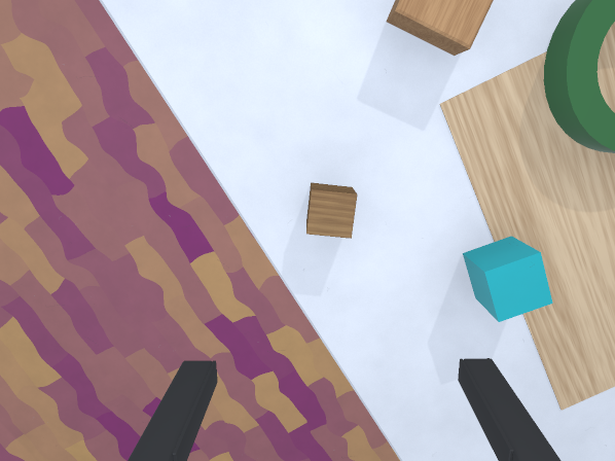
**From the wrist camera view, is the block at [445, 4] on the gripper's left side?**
No

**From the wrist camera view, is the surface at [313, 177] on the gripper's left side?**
Yes

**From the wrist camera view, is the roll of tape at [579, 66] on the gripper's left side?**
No

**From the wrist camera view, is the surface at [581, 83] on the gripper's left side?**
No

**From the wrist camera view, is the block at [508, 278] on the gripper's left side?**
No

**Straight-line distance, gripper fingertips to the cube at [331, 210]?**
The fingertips are 119 millimetres from the cube at [331, 210].

